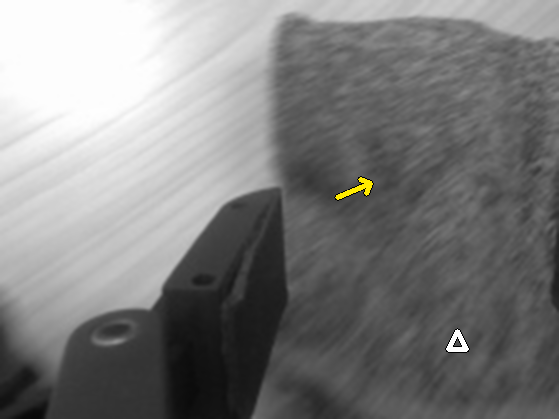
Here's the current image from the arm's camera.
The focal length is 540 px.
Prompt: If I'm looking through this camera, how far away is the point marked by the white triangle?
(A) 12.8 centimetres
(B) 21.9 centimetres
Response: (A)

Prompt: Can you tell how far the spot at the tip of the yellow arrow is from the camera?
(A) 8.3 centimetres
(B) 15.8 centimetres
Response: (B)

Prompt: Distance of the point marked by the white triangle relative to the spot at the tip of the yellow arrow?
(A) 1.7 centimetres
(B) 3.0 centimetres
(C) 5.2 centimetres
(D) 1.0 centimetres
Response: (C)

